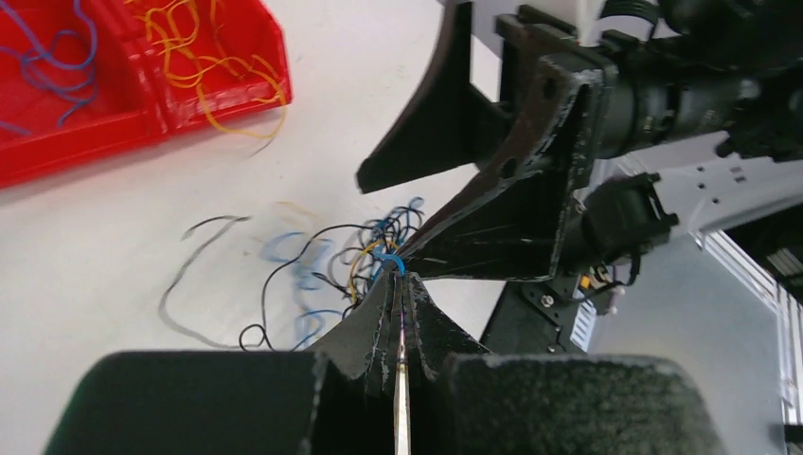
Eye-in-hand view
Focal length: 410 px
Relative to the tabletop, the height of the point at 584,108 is 0.285 m.
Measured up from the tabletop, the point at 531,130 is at 0.267 m.
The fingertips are 0.230 m off the tabletop.
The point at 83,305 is 0.000 m above the tabletop.
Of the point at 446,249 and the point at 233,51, the point at 233,51 is lower.
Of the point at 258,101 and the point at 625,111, the point at 625,111 is higher.
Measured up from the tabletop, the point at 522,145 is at 0.261 m.
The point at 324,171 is 0.000 m above the tabletop.
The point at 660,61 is 0.288 m above the tabletop.
